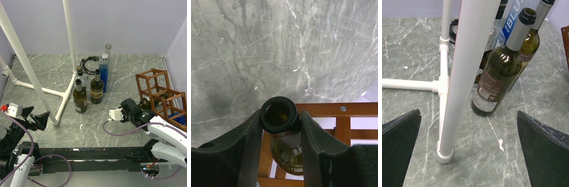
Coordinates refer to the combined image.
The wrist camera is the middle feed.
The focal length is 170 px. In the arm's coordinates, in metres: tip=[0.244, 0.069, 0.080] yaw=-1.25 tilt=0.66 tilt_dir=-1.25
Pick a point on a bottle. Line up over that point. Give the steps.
Bottle: at (288, 150)
Where the gripper would land: (281, 113)
Offset right in the picture: about -0.004 m
Offset up in the picture: about -0.048 m
Picture right, in the arm's axes = (cos(yaw), sin(yaw)) = (cos(-1.25), sin(-1.25)) = (0.315, -0.949)
Picture up, in the arm's axes = (-sin(yaw), cos(yaw)) = (0.949, 0.315)
Move = offset right * picture right + offset up * picture up = -0.004 * (0.315, -0.949) + (-0.048) * (0.949, 0.315) = (-0.047, -0.011) m
Target = tip + move = (0.244, 0.069) + (-0.047, -0.011) = (0.197, 0.058) m
Distance to move = sqrt((-0.047)^2 + (-0.011)^2) = 0.048 m
Lined up to begin with (within 0.02 m)? 0.048 >= 0.02, so no
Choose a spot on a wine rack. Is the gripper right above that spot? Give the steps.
Wine rack: at (369, 109)
Where the gripper would land: (281, 113)
Offset right in the picture: about 0.121 m
Offset up in the picture: about -0.064 m (measured in the arm's xy plane; from this camera angle, the point appears above the landing spot)
Picture right, in the arm's axes = (cos(yaw), sin(yaw)) = (cos(-1.25), sin(-1.25)) = (0.315, -0.949)
Picture up, in the arm's axes = (-sin(yaw), cos(yaw)) = (0.949, 0.315)
Move = offset right * picture right + offset up * picture up = 0.121 * (0.315, -0.949) + (-0.064) * (0.949, 0.315) = (-0.023, -0.135) m
Target = tip + move = (0.244, 0.069) + (-0.023, -0.135) = (0.221, -0.066) m
Distance to move = sqrt((-0.023)^2 + (-0.135)^2) = 0.137 m
Lined up (within 0.02 m)? 0.137 >= 0.02, so no
